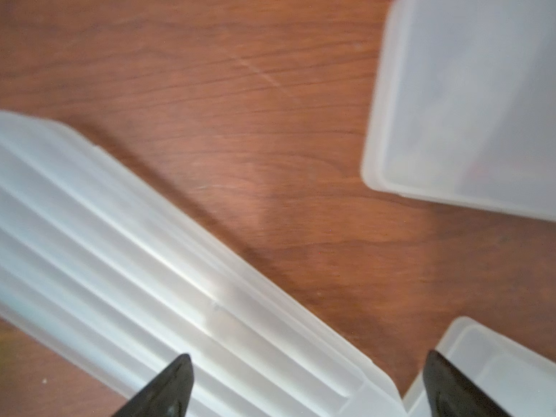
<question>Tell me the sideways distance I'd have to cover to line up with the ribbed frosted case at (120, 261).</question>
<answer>left by 9 centimetres</answer>
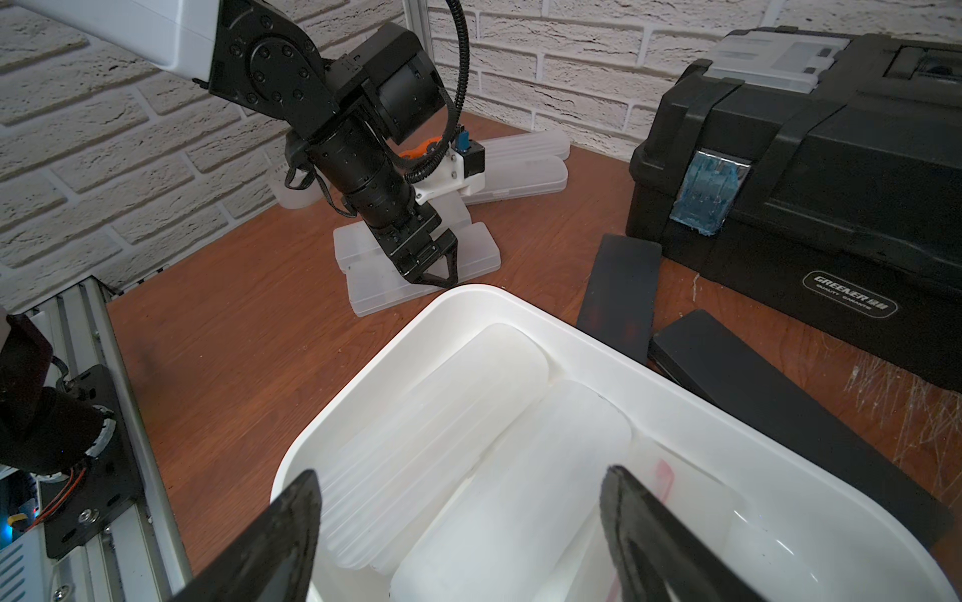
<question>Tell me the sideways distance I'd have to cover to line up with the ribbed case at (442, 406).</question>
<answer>left by 2 centimetres</answer>
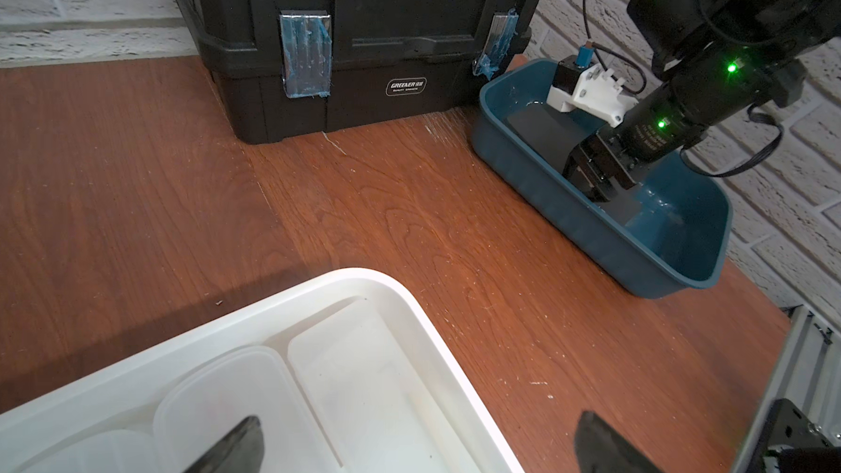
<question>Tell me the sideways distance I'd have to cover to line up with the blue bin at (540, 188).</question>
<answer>right by 15 centimetres</answer>
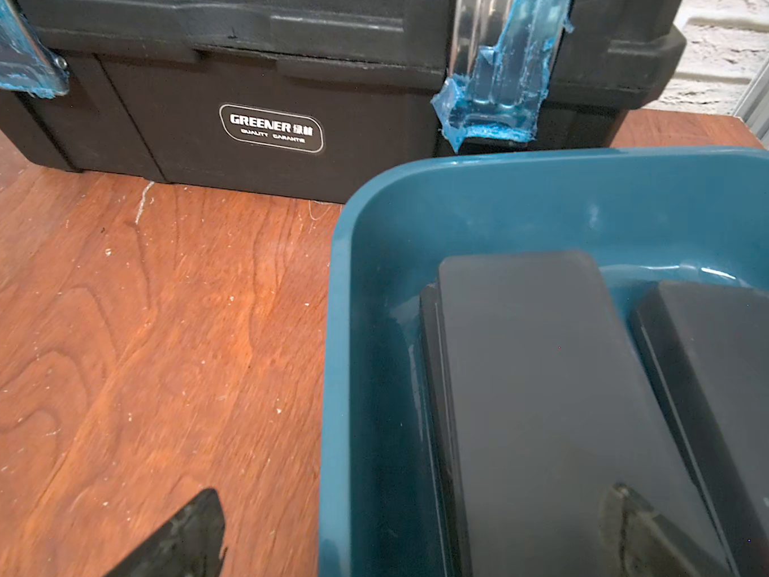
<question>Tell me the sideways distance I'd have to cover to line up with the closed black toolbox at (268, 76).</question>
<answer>left by 7 centimetres</answer>
